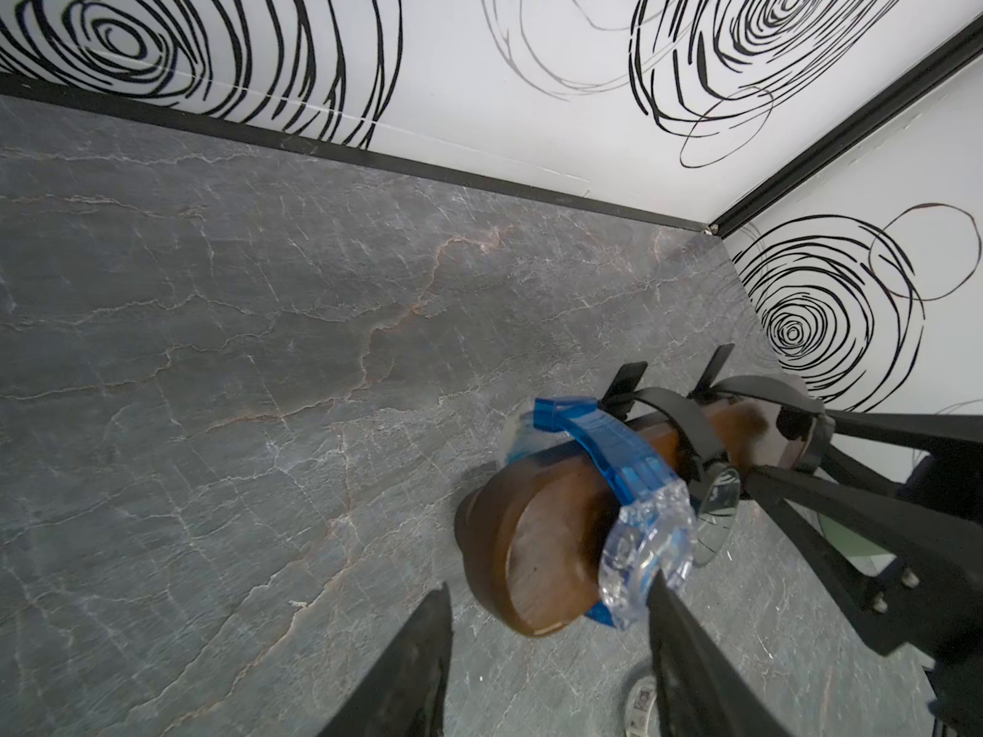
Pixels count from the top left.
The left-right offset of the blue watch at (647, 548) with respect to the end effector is 3 centimeters right.
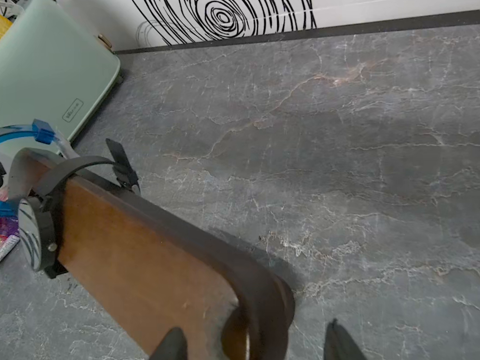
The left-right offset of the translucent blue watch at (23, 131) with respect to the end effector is 17 centimeters left.
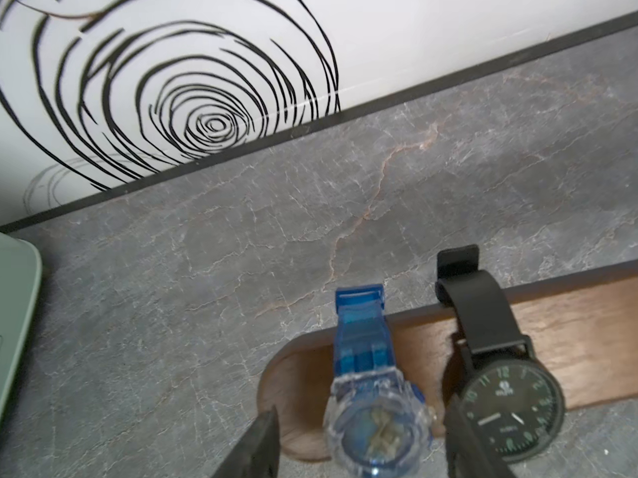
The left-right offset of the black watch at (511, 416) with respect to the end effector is 6 centimeters right.
